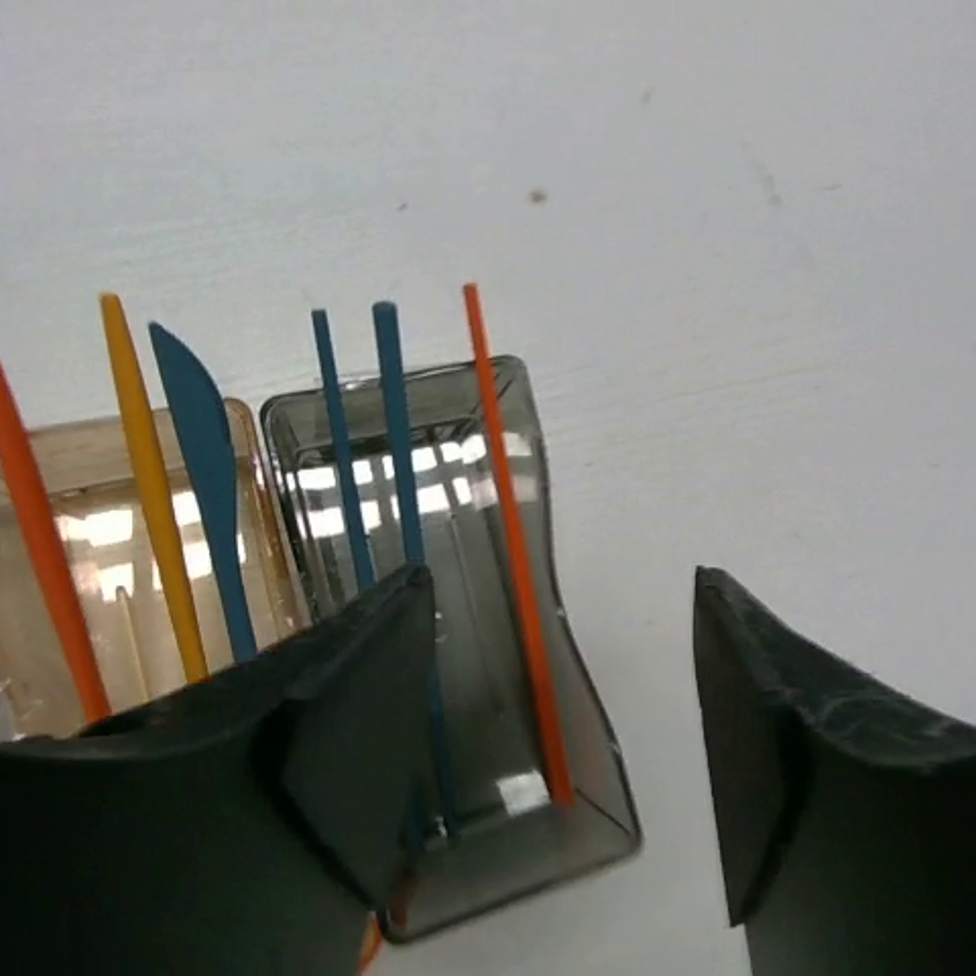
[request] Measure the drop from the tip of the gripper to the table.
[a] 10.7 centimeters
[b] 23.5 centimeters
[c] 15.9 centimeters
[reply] c
